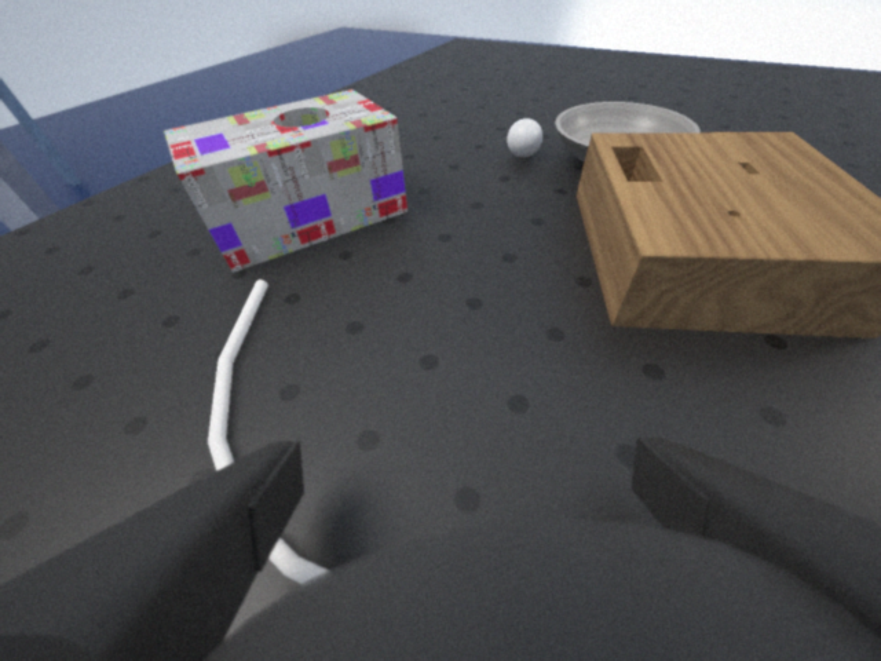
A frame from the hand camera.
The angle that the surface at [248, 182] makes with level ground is 90 degrees.
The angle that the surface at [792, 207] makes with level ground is 0 degrees.
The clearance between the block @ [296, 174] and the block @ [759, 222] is 11 cm.
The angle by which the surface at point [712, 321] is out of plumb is 0 degrees.
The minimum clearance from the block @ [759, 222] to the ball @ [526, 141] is 6 cm.
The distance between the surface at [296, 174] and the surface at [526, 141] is 17 cm.
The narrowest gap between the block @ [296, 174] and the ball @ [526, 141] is 10 cm.
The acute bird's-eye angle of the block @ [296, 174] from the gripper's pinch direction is 31 degrees.
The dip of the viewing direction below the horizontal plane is 48 degrees.
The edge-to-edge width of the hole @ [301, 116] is 3 cm.
